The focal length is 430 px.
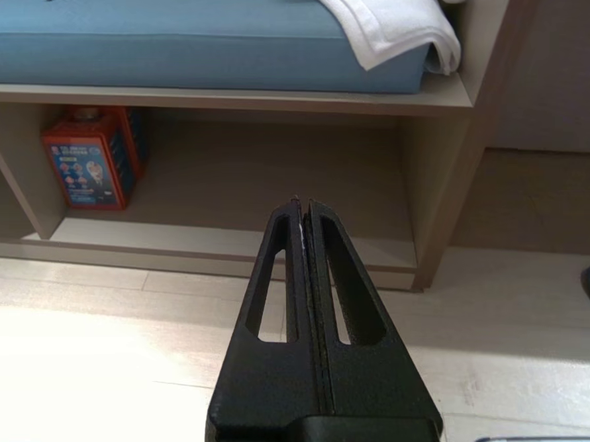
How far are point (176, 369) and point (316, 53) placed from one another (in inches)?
23.20

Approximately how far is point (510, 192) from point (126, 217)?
0.942 metres

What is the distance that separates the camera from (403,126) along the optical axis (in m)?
1.097

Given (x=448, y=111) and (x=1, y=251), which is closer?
(x=448, y=111)

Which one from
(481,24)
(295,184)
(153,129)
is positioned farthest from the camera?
(153,129)

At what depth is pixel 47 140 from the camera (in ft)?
2.770

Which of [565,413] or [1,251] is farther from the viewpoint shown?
[1,251]

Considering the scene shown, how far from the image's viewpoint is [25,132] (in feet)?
2.618

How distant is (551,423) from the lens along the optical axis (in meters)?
0.728

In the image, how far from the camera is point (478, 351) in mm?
818

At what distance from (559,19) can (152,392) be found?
1170mm

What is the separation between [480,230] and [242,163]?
0.591m

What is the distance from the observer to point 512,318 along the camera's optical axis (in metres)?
0.870

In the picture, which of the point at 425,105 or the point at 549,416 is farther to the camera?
the point at 549,416

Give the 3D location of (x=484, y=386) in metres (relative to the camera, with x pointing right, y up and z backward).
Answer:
(0.332, -0.292, -0.771)

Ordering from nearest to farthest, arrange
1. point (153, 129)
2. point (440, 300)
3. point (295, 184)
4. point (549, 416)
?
1. point (549, 416)
2. point (440, 300)
3. point (295, 184)
4. point (153, 129)

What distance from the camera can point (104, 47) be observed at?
2.031 ft

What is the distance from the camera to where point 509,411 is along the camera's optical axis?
2.428ft

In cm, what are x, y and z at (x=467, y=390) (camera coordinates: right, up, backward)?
(30.1, -29.7, -76.6)

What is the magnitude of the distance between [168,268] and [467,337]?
0.623 meters

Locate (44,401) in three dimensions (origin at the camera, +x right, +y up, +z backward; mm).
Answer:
(-443, -320, -718)

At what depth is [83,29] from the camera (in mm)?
612

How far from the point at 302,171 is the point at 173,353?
0.519m
